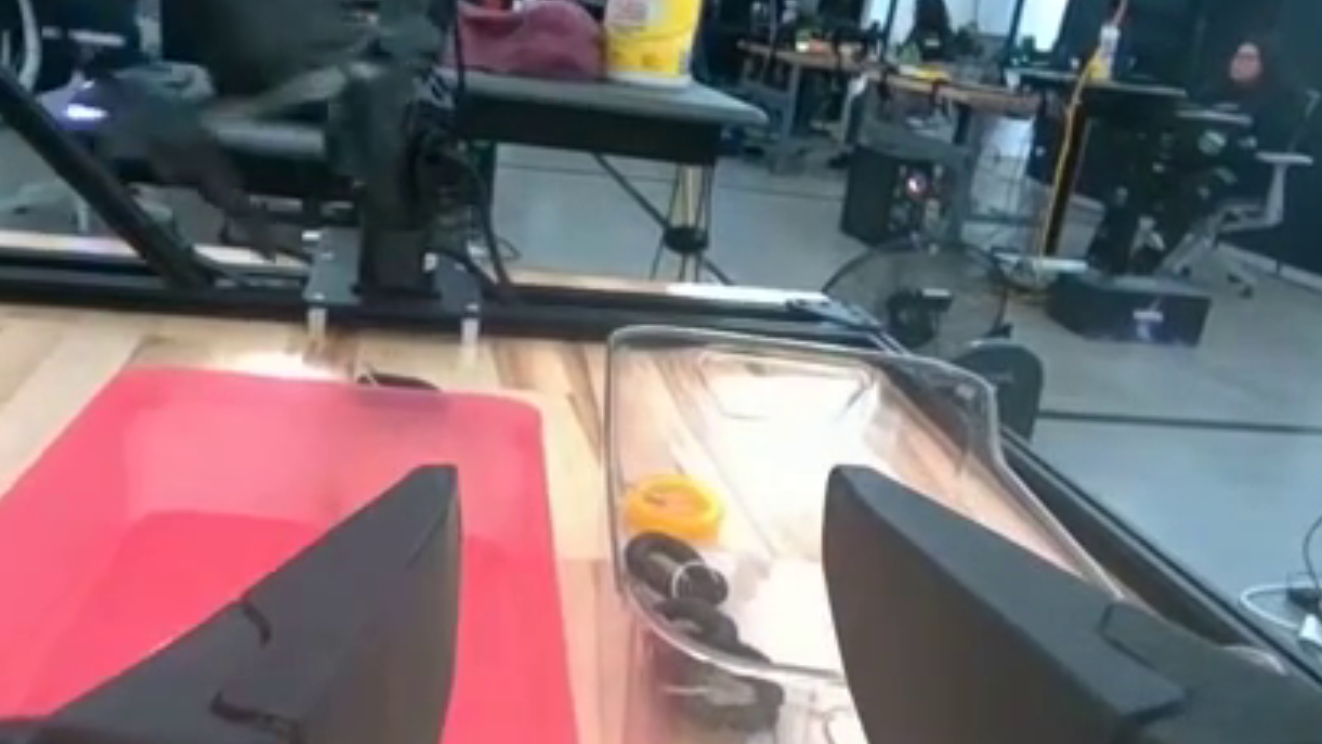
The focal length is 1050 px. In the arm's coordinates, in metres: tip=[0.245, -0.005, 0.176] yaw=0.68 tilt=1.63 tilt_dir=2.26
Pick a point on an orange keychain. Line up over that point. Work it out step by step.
Orange keychain: pixel (673, 505)
Going straight down, the gripper lands: below the picture
Offset right in the picture ~ 0.073 m
Offset up in the picture ~ 0.390 m
Picture right, in the arm's axes = (cos(yaw), sin(yaw)) = (cos(0.68), sin(0.68)) = (0.778, 0.629)
Picture up, in the arm's axes = (-sin(yaw), cos(yaw)) = (-0.629, 0.778)
Move = offset right * picture right + offset up * picture up = 0.073 * (0.778, 0.629) + 0.390 * (-0.629, 0.778) = (-0.189, 0.349) m
New position = tip + move = (0.245, -0.005) + (-0.189, 0.349) = (0.056, 0.344) m
Length of the move = sqrt((-0.189)**2 + 0.349**2) = 0.397 m
Lined up already (within 0.02 m)? 0.397 >= 0.02, so no
